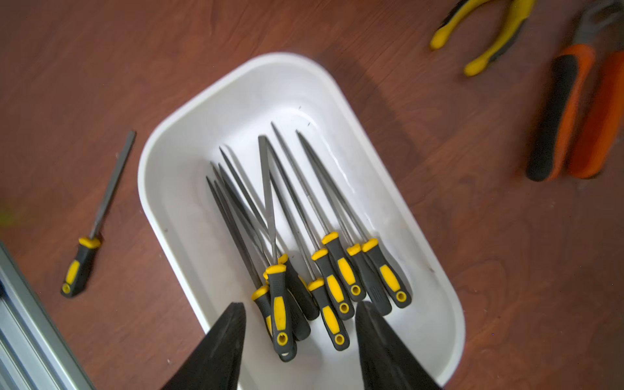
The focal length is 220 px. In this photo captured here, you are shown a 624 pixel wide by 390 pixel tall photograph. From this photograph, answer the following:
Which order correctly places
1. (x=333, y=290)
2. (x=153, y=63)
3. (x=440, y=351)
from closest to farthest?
(x=440, y=351), (x=333, y=290), (x=153, y=63)

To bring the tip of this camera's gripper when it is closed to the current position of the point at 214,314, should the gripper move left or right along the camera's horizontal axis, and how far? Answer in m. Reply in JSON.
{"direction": "left", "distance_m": 0.067}

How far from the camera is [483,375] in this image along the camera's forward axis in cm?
20.3

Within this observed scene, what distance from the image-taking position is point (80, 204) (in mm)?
234

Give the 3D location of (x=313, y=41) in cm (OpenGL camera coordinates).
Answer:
(0.9, 13.5, -20.9)

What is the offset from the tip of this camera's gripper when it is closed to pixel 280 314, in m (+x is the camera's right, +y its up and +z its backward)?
(-0.020, -0.046, -0.091)

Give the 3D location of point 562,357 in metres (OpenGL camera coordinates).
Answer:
(0.234, -0.139, -0.197)

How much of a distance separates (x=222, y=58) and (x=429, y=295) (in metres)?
0.271

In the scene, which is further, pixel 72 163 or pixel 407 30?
pixel 72 163

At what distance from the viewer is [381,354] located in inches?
2.68

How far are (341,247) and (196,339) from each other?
17.5 centimetres

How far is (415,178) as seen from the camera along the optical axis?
20.4 centimetres

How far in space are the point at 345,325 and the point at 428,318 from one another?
7.2 centimetres

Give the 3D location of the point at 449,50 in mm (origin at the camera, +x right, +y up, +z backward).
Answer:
(132, 120, -198)

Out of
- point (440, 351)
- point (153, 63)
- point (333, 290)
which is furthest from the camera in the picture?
point (153, 63)

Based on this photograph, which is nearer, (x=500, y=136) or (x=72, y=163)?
(x=500, y=136)

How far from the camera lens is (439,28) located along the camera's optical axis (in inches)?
7.67

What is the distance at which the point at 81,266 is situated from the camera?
8.80 inches

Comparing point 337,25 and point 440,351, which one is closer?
point 440,351

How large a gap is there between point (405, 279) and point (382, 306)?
32mm

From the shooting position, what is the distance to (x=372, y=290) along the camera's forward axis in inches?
7.48

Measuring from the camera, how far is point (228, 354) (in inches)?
3.01

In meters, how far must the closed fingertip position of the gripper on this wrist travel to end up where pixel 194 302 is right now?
0.104

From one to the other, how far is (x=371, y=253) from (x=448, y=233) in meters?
0.076

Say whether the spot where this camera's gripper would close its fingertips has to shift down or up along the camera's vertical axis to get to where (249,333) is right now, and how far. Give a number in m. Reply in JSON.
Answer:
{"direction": "down", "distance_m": 0.060}

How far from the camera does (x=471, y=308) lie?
203mm

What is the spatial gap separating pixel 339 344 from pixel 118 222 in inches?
9.81
